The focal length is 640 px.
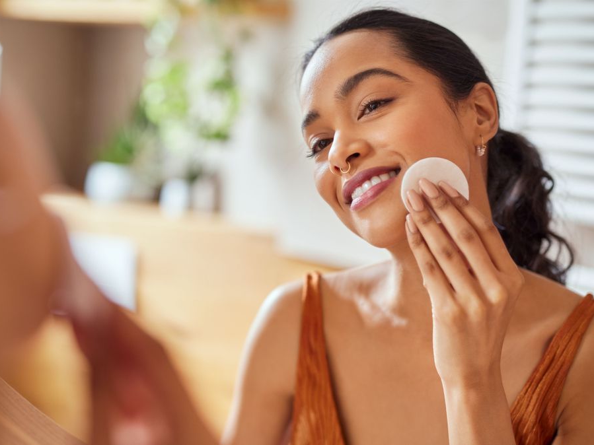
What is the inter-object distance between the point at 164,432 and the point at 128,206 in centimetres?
188

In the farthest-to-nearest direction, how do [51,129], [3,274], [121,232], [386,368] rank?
[51,129], [121,232], [386,368], [3,274]

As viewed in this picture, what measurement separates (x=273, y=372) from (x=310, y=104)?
39 centimetres

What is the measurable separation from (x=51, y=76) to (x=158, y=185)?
2.08 ft

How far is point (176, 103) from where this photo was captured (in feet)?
6.30

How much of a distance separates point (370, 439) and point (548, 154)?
2.19 ft

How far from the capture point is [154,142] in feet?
6.97

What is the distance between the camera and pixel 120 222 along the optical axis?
201 cm

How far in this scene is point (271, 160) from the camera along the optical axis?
6.05 feet

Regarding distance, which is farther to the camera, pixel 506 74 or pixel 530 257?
pixel 506 74

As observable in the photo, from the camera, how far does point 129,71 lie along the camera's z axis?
230cm

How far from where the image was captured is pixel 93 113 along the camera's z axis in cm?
245

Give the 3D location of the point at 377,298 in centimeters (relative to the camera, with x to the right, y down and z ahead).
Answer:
(11, 11, 91)

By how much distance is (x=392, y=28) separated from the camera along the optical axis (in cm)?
81

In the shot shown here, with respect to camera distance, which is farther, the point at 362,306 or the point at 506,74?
the point at 506,74

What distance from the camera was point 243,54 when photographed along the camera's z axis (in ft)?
6.28

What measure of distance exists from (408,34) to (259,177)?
1.14m

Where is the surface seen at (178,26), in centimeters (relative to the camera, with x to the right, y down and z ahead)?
(-37, -61, 199)

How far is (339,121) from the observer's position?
776 mm

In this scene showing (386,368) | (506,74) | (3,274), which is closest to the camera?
(3,274)

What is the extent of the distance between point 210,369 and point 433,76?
1316mm

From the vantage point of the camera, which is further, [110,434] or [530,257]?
[530,257]

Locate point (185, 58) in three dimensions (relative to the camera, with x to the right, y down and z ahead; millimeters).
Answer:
(-366, -537, 2081)
